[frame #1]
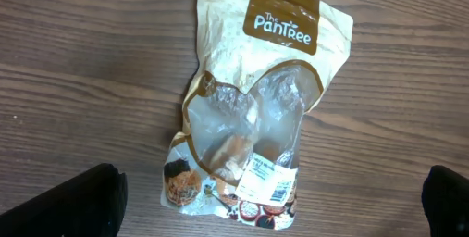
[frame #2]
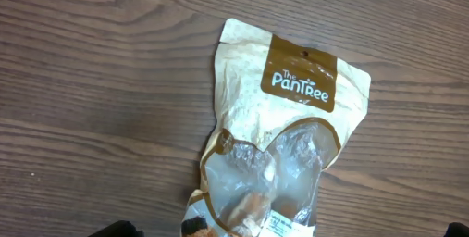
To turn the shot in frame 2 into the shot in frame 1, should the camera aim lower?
yes
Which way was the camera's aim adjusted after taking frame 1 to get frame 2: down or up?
up
